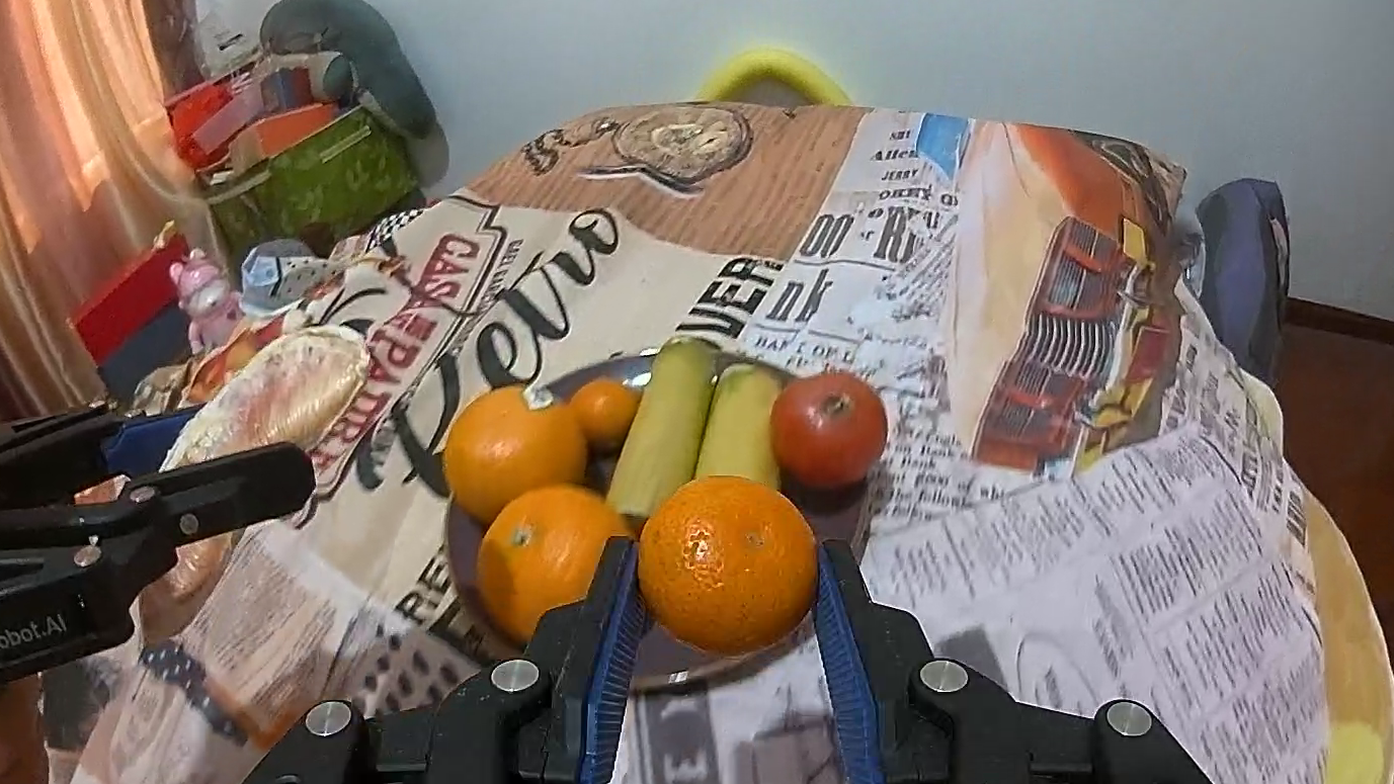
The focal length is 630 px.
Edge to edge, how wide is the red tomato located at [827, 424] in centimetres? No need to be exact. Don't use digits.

five centimetres

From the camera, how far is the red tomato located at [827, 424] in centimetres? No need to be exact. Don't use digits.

twenty-four centimetres

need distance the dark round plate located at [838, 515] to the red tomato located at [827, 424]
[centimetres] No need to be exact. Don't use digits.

four centimetres

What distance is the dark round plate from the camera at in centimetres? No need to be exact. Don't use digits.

twenty-six centimetres

